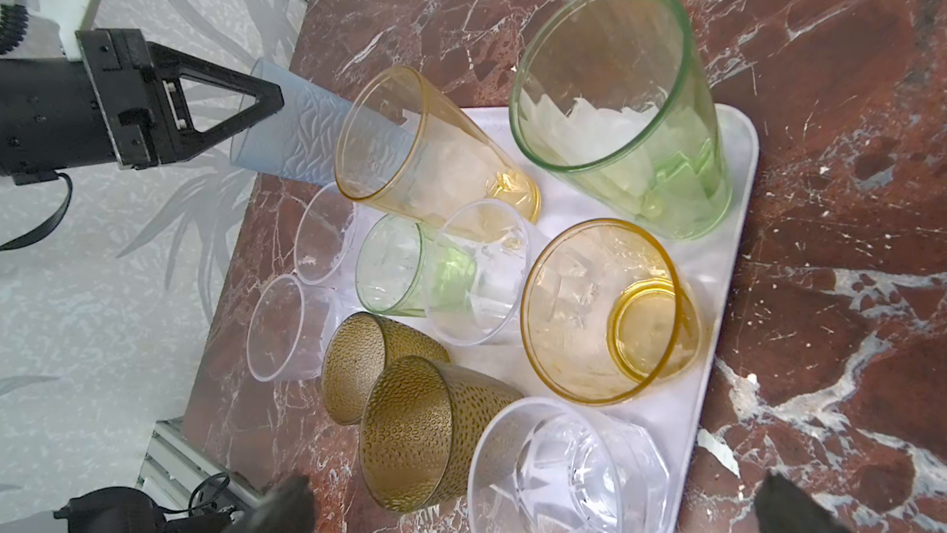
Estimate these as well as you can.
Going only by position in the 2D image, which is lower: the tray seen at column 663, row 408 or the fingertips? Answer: the fingertips
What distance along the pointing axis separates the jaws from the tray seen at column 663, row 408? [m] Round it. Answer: 0.14 m
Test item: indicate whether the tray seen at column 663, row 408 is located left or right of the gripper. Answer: right
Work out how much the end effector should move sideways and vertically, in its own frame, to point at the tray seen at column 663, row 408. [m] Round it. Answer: right by 0.08 m, then down by 0.12 m
